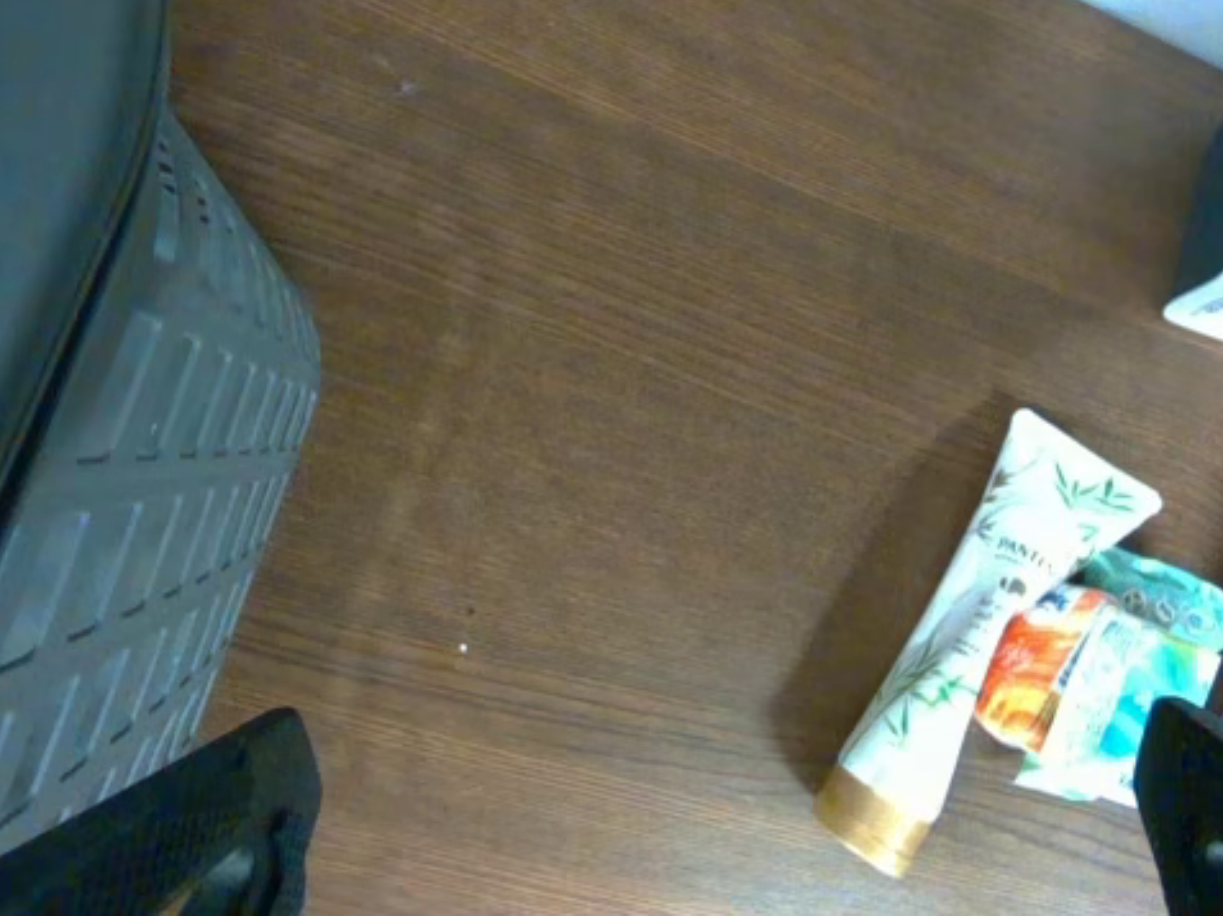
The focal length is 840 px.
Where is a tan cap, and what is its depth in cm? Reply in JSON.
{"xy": [875, 827], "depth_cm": 35.6}
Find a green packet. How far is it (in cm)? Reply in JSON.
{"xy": [1160, 593], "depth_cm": 39.0}
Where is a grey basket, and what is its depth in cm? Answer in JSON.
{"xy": [91, 619], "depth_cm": 16.5}
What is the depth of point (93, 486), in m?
0.145
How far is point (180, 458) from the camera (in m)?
0.188
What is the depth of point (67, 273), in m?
0.088
